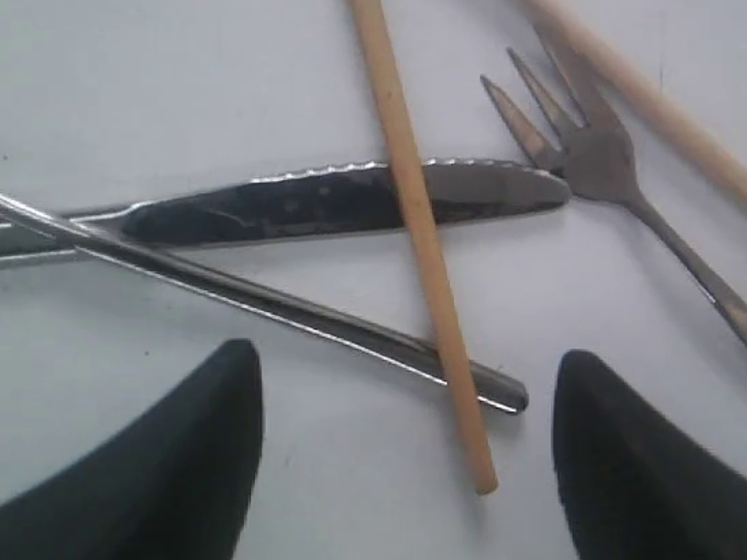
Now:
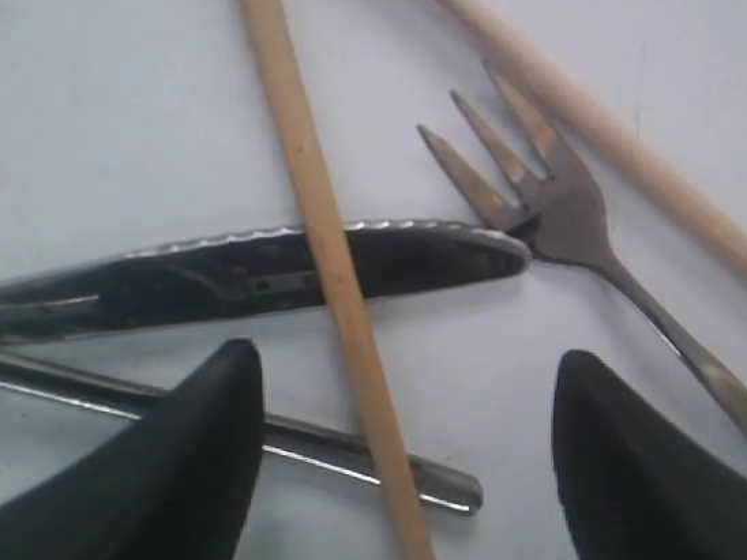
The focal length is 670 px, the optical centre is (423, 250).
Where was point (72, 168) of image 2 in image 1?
[214, 128]
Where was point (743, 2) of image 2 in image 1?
out of view
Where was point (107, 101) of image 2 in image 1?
[240, 76]
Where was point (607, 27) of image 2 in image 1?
[639, 15]
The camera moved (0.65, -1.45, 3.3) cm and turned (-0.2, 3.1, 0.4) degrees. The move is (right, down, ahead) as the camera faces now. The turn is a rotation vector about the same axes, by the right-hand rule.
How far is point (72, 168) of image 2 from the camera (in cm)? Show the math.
Match in image 1: (214, 128)
Lens distortion: small
Without the rotation = (214, 128) rotated by (0.2, -3.1, -0.4) degrees = (172, 125)
Disparity in x = 172 - 72 = 100 px
Pixels from centre = 172 - 423 = -251 px
Depth = (focal length * move right - pixels from centre * move ahead) / disparity = (670 * 0.65 - (-251) * 3.3) / 100 = (435.5 - (-828.3)) / 100 = 1263.8 / 100 = 12.6 cm
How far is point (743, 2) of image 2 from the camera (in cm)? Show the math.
Match in image 1: out of view, so can't triangulate
Depth ~ 15.9 cm
